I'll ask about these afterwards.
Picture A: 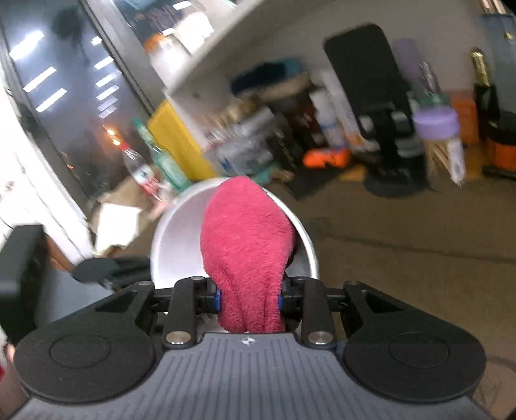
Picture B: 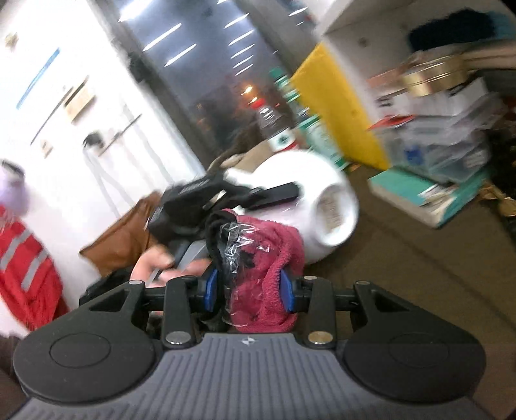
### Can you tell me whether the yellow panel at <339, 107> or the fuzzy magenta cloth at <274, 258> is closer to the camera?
fuzzy magenta cloth

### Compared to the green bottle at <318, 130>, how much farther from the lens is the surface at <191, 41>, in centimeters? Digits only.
38.5

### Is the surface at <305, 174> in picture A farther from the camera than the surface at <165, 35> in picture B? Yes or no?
No

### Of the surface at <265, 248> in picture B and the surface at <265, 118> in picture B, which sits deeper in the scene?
surface at <265, 118> in picture B

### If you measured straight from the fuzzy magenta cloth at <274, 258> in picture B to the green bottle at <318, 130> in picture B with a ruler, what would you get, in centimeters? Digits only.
35.2

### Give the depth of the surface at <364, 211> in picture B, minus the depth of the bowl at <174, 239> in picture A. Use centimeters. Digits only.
10.0

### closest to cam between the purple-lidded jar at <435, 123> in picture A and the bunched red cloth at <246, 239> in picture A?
bunched red cloth

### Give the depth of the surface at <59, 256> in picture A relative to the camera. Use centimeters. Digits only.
67.8

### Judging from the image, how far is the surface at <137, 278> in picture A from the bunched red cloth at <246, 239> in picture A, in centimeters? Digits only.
13.5

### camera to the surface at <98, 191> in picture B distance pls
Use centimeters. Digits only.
82.3

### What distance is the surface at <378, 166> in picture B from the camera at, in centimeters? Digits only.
34.2

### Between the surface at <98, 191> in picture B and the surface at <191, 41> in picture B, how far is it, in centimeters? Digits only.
72.0

